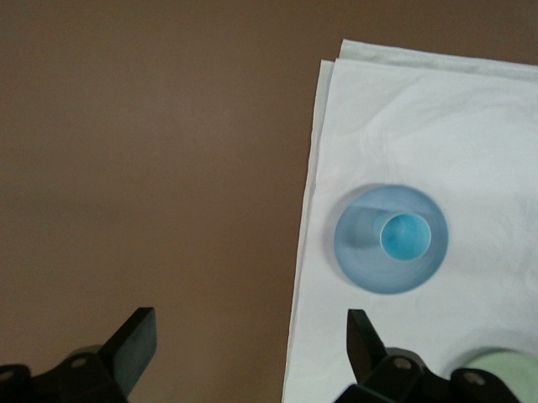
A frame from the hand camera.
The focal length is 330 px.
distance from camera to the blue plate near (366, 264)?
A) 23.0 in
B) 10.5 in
A)
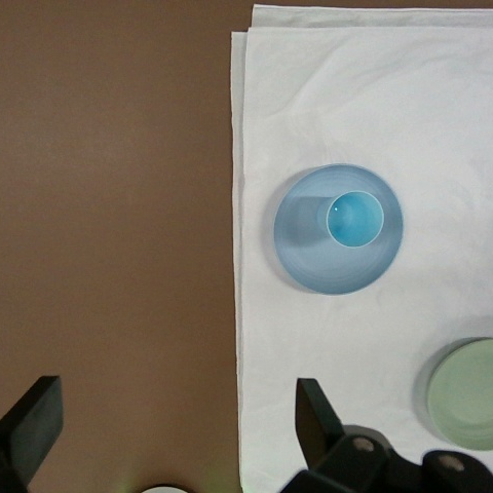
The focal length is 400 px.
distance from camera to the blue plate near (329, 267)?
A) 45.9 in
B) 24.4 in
B)
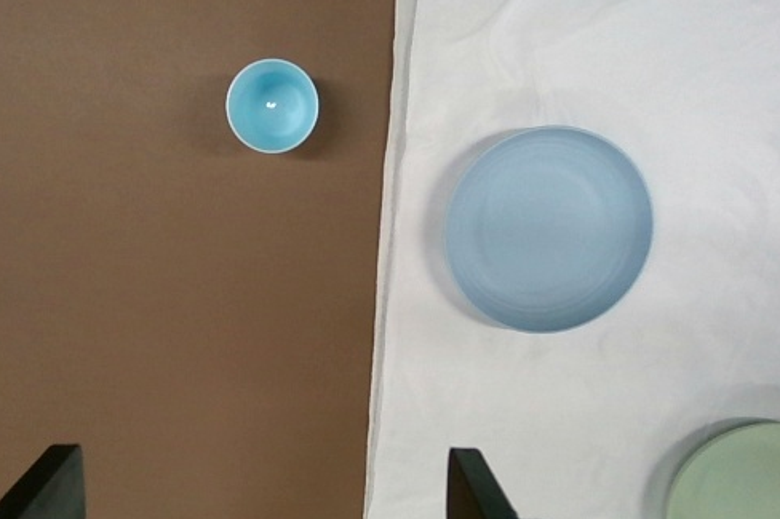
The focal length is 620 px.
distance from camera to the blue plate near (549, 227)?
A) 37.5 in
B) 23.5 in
B)
